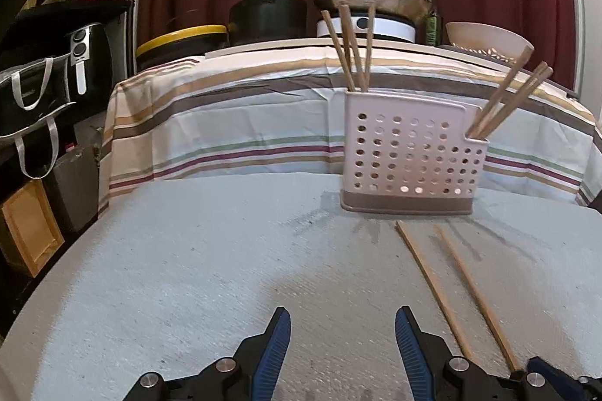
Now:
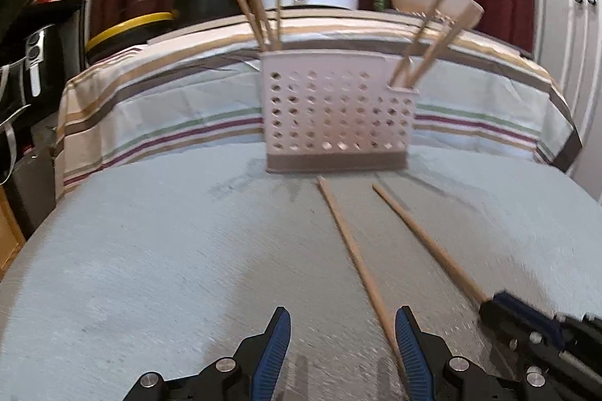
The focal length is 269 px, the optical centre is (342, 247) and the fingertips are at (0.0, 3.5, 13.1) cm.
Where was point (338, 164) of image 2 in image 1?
[412, 207]
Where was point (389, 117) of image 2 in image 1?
[462, 166]
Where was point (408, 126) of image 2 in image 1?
[477, 175]
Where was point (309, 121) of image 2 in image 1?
[390, 164]
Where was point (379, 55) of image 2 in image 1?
[457, 104]
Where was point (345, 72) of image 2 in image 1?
[428, 120]
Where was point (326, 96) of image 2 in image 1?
[408, 141]
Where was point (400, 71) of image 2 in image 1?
[477, 123]
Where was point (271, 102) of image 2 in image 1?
[356, 142]
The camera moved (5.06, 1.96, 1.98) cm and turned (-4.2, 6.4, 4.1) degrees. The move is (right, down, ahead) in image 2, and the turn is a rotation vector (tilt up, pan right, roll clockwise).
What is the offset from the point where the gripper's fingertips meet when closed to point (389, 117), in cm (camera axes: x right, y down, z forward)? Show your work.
Match in image 1: (462, 166)
Lens distortion: too large to triangulate
Estimated depth: about 28.1 cm
Right of the camera: about 5.4 cm
Down from the camera: about -15.0 cm
Offset = (right, down, depth) - fingertips = (5.4, -15.0, 28.1) - (0.0, 3.5, 13.1) = (5.4, -18.5, 15.0) cm
Would the fingertips close on that exact spot? no
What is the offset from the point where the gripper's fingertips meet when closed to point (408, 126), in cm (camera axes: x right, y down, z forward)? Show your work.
Match in image 1: (477, 175)
Lens distortion: too large to triangulate
Estimated depth: about 29.6 cm
Right of the camera: about 8.0 cm
Down from the camera: about -14.6 cm
Offset = (right, down, depth) - fingertips = (8.0, -14.6, 29.6) - (0.0, 3.5, 13.1) = (8.0, -18.1, 16.5) cm
Would the fingertips close on that exact spot? no
